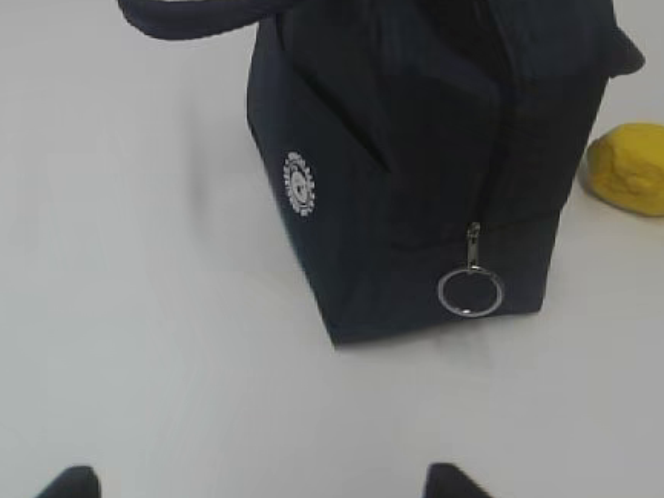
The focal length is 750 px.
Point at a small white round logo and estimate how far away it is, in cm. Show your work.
Position in the image: (299, 184)
Edge pixels: (295, 151), (303, 217)
Span in pixels = √((303 - 295)² + (217 - 151)²) = 66 px
Real span ≈ 3.7 cm
Distance = focal length · real span / span in pixels = 750 · 3.7 / 66 = 42.0 cm
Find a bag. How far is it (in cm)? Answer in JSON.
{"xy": [422, 108], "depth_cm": 30.5}
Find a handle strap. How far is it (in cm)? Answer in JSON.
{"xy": [160, 19], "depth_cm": 33.2}
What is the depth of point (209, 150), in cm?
52.3
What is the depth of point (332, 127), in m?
0.362
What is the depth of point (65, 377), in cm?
41.8
